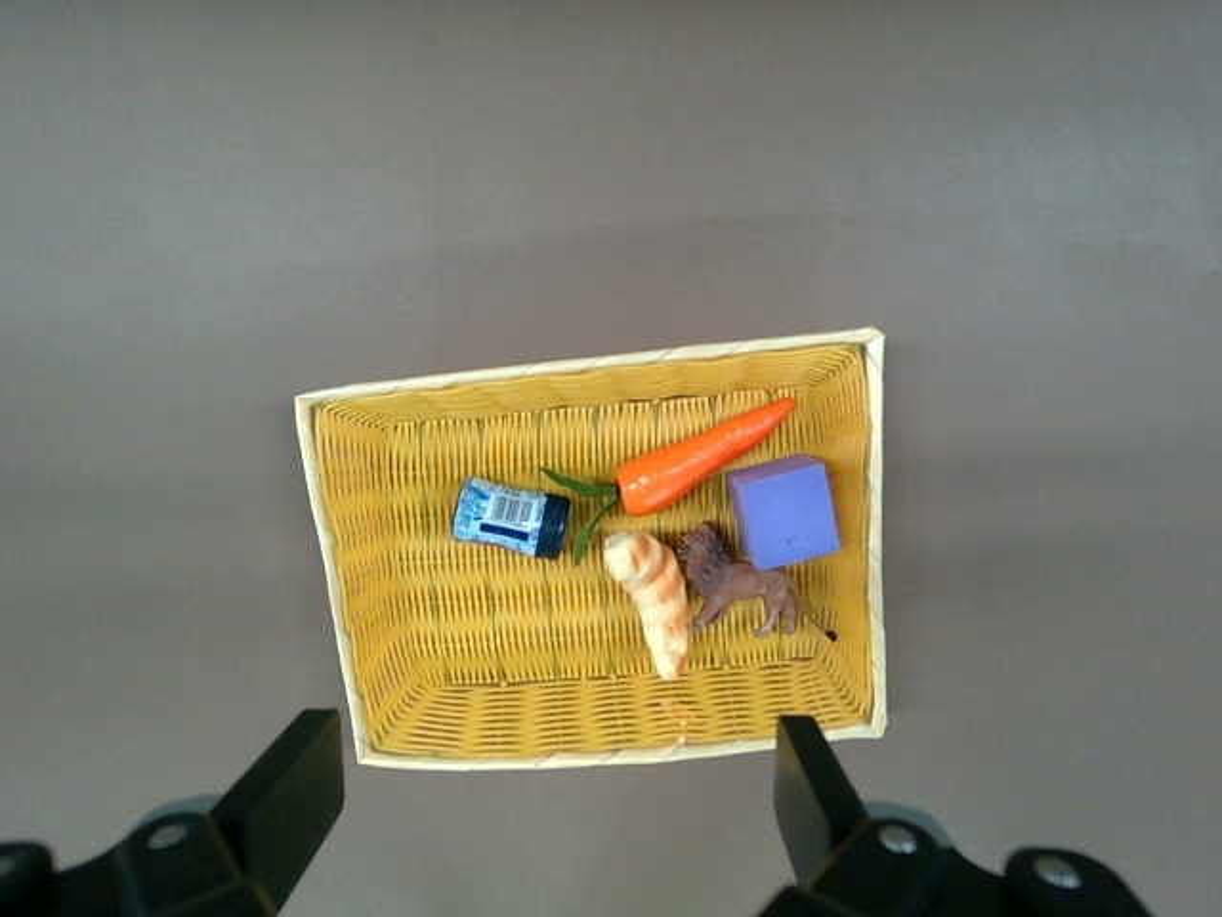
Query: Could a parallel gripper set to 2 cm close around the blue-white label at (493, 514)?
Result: Nope
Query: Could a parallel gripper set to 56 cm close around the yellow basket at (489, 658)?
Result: Yep
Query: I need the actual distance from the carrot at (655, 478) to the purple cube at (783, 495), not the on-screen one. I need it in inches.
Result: About 3.5 in apart.
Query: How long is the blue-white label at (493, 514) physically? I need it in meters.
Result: I'd put the blue-white label at (493, 514) at 0.060 m.
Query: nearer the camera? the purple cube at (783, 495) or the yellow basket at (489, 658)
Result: The purple cube is the nearer one.
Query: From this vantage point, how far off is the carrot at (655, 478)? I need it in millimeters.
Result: It's about 519 mm away.
